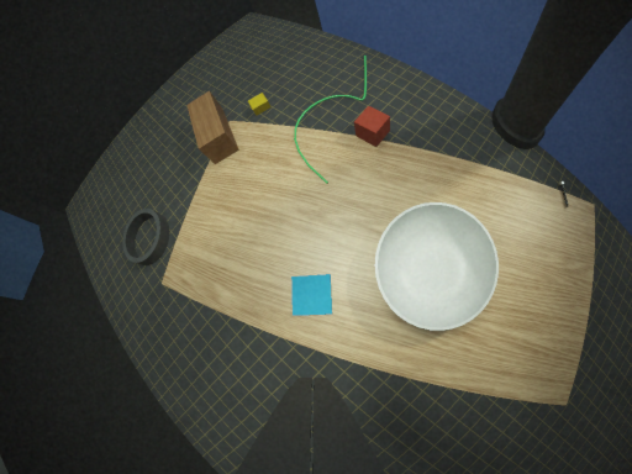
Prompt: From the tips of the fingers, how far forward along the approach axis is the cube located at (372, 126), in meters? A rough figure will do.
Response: 0.22 m

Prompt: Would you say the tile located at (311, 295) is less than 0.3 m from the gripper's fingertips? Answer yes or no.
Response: Yes

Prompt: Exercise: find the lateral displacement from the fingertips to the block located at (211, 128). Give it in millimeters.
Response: Left 156 mm

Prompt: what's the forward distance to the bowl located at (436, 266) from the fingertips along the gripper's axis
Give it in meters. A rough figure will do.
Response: 0.19 m

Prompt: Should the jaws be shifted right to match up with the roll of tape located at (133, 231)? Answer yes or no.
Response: No

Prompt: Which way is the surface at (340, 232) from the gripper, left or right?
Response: Right

